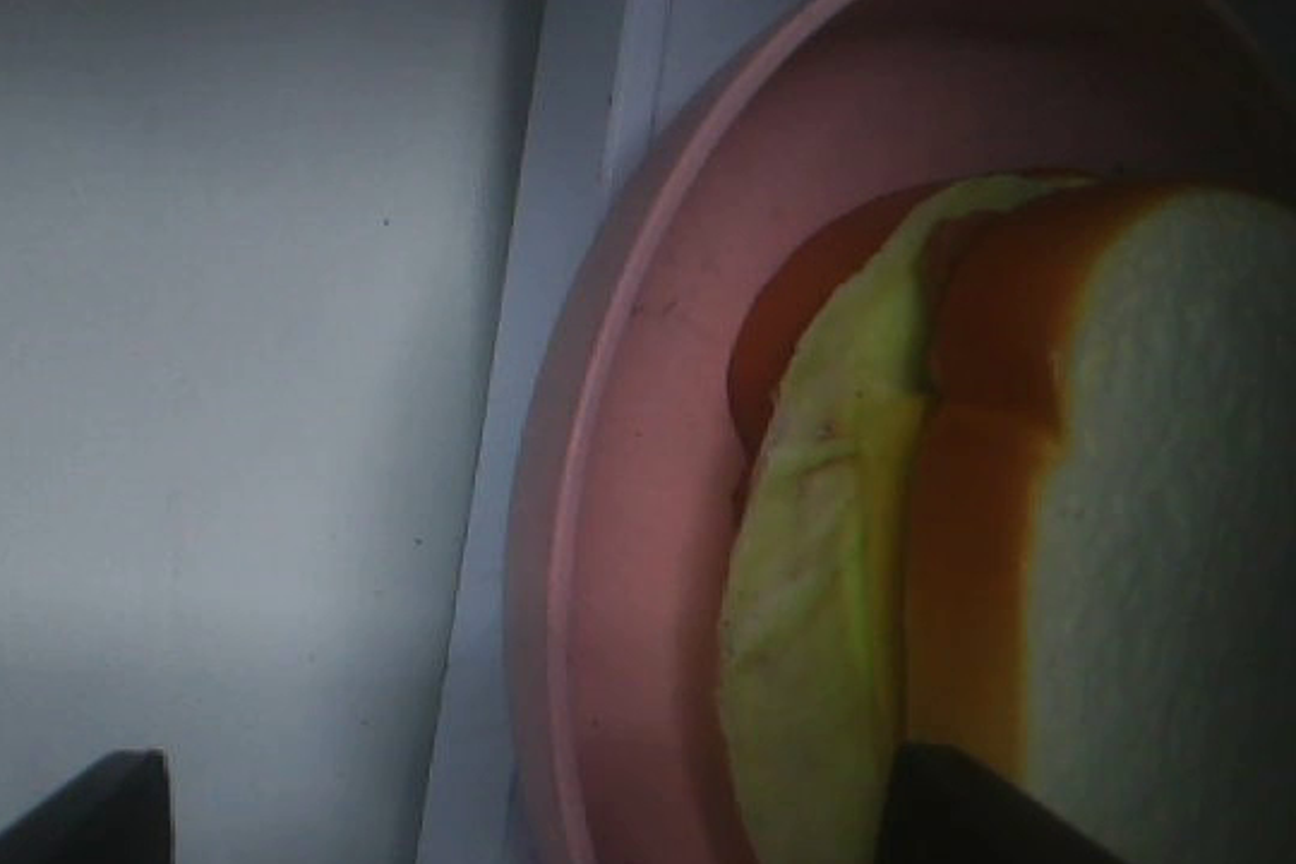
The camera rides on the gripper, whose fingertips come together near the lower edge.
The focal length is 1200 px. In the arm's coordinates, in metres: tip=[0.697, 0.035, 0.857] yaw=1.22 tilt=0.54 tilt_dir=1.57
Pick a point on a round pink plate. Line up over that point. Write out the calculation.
Round pink plate: pixel (639, 596)
Going straight down, the gripper lands at: (217, 599)
Gap right in the image ≈ 0.047 m
Gap up in the image ≈ 0.009 m
Image right, in the arm's axes = (cos(yaw), sin(yaw)) = (cos(1.22), sin(1.22)) = (0.344, 0.939)
Image up, in the arm's axes = (-sin(yaw), cos(yaw)) = (-0.939, 0.344)
Move = gap right × image right + gap up × image up = 0.047 × (0.344, 0.939) + 0.009 × (-0.939, 0.344) = (0.008, 0.047) m
Target = tip + move = (0.697, 0.035) + (0.008, 0.047) = (0.705, 0.082) m
Distance to move = √(0.008² + 0.047²) = 0.048 m
Already lined up (within 0.02 m)? 0.048 ≥ 0.02, so no
